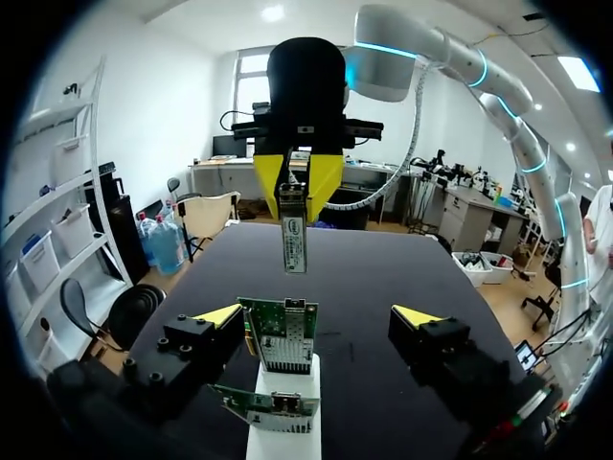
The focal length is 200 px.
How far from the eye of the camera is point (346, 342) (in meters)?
0.270

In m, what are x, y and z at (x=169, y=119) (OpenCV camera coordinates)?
(-1.761, -1.379, 1.636)

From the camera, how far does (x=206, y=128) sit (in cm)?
243.0

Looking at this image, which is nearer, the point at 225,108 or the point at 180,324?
the point at 180,324

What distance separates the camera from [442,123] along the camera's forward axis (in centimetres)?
223.1

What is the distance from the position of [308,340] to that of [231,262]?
0.324m

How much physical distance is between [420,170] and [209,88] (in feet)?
10.800

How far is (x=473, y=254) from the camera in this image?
1552mm

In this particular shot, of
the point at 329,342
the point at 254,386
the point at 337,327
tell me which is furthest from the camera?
the point at 337,327

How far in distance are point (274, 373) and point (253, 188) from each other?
301.5 centimetres

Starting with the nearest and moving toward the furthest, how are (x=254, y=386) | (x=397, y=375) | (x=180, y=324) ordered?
(x=180, y=324)
(x=254, y=386)
(x=397, y=375)

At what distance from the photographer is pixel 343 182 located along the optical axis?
2741 mm

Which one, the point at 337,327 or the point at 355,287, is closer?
the point at 337,327

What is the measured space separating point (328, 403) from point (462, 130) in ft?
11.178

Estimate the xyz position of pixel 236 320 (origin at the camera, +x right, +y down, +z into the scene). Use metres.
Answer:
(-0.043, 0.046, 0.095)

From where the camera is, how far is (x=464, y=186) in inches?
83.73

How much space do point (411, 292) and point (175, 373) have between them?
1.368 ft

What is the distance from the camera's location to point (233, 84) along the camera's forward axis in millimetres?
2322

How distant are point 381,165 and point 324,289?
2486 millimetres

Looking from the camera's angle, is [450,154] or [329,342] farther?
[450,154]

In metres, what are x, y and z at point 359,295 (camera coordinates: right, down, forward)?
(0.083, 0.117, 0.366)

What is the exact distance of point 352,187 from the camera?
2593 mm

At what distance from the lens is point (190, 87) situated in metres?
1.755
